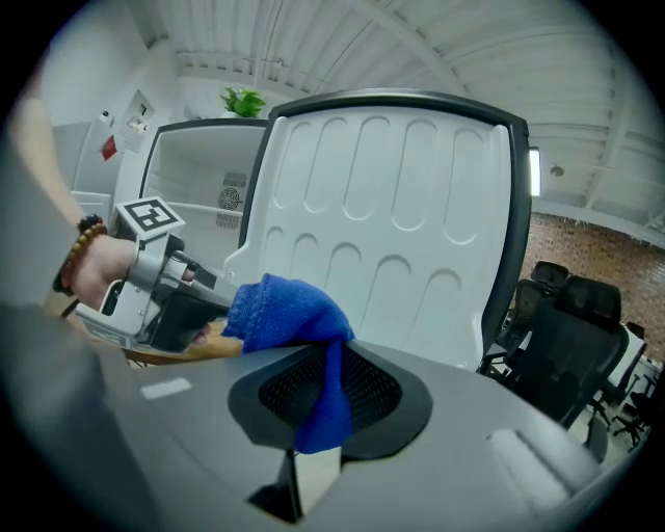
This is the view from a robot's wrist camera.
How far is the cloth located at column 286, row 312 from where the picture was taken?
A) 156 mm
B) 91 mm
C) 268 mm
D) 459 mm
B
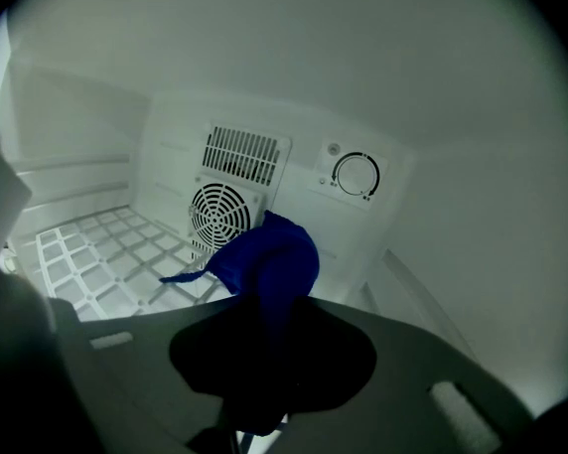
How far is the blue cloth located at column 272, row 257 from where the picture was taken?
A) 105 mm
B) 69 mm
A
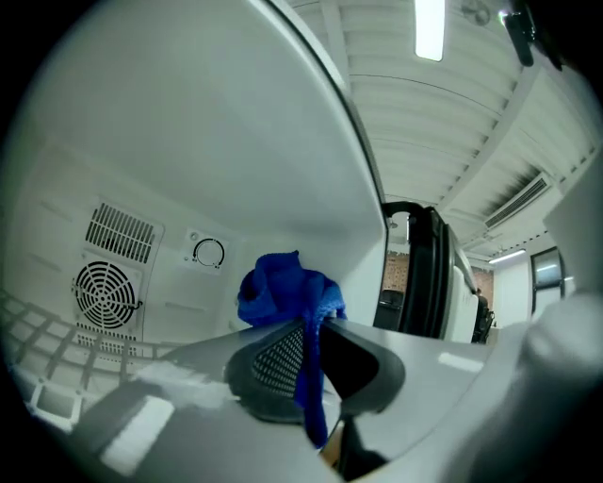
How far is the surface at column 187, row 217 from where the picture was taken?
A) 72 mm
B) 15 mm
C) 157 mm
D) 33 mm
C
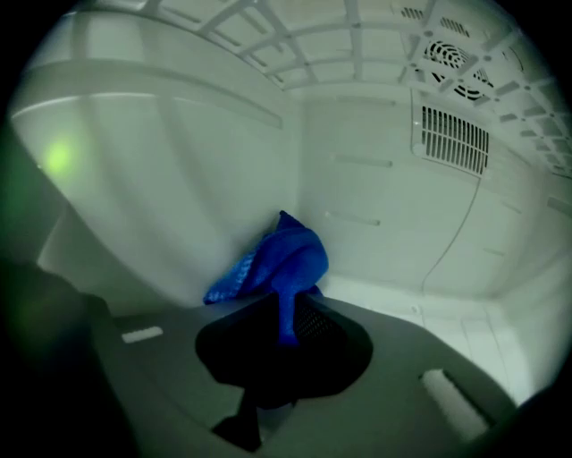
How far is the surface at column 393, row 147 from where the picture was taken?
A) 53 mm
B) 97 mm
B
